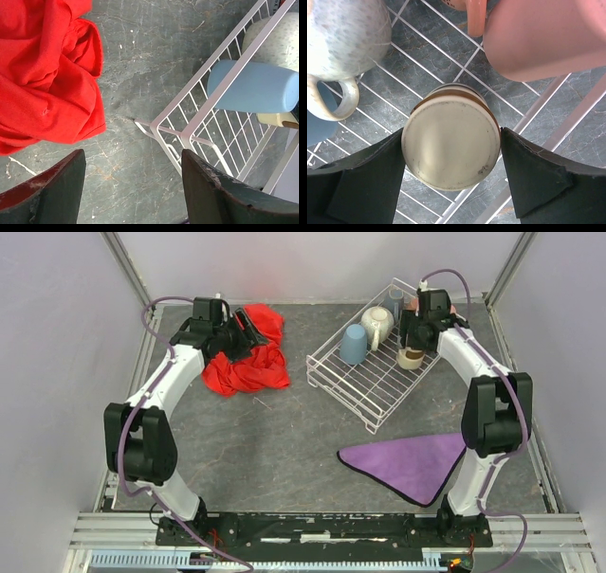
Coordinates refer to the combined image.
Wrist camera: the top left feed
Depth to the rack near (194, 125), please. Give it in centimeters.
approximately 27.4 centimeters
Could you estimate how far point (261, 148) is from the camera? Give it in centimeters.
approximately 51.5 centimeters
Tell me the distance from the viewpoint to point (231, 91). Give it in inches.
approximately 13.6 inches
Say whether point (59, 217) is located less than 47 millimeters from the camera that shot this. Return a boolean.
false
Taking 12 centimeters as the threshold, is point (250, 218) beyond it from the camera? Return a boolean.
false
